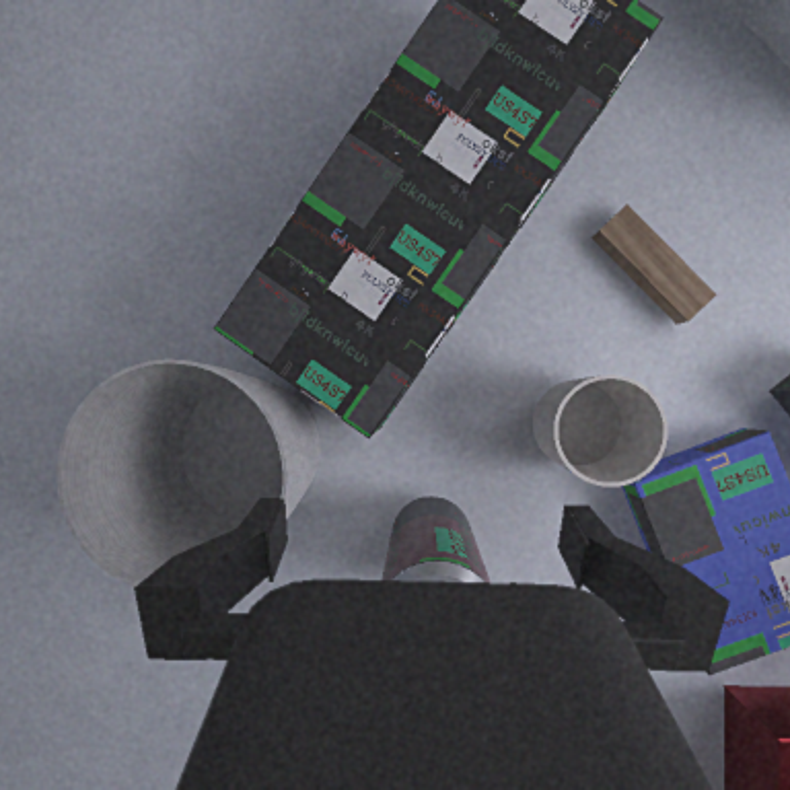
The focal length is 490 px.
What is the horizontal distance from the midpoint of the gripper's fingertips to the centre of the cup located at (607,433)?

4 inches.

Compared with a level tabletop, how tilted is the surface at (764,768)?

90 deg.

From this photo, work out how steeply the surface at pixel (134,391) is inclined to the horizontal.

87 deg.

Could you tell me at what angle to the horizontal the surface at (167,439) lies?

85 deg.

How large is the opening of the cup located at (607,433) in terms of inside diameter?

2 inches.

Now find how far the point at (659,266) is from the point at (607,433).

4 inches.

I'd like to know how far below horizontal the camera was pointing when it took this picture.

87 deg.

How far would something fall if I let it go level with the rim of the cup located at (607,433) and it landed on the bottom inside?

2 inches.

